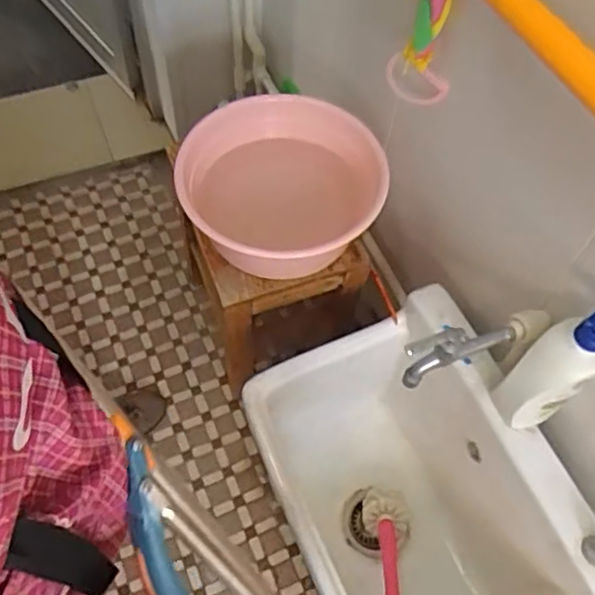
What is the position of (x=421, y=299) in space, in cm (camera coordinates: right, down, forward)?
(19.2, 0.2, 104.2)

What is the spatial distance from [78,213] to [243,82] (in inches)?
21.44

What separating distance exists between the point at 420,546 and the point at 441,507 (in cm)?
7.7

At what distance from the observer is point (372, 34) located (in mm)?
1341

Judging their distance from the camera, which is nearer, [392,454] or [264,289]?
[264,289]

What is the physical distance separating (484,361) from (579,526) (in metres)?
0.241

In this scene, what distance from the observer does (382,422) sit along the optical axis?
49.68 inches

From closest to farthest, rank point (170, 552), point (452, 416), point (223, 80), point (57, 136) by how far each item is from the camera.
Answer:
point (170, 552) < point (452, 416) < point (223, 80) < point (57, 136)

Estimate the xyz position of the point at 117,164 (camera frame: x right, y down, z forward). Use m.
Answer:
(-0.504, -0.371, 1.843)

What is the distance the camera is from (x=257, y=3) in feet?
4.749

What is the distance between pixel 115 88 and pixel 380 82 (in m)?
0.865

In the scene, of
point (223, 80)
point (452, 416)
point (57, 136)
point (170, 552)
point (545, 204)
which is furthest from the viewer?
point (57, 136)

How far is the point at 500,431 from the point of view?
934 millimetres

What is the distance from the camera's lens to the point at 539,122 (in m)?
0.838

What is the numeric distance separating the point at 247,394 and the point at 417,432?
35.3 centimetres

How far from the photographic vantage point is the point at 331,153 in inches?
44.12

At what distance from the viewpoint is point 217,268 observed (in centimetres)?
111.4

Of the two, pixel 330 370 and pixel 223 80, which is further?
pixel 223 80

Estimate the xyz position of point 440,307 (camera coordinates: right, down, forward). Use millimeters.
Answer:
(215, 14, 1010)

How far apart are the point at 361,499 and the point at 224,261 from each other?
1.595 feet

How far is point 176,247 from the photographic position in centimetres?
165.3

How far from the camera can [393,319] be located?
1091mm

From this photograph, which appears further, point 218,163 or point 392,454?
point 392,454
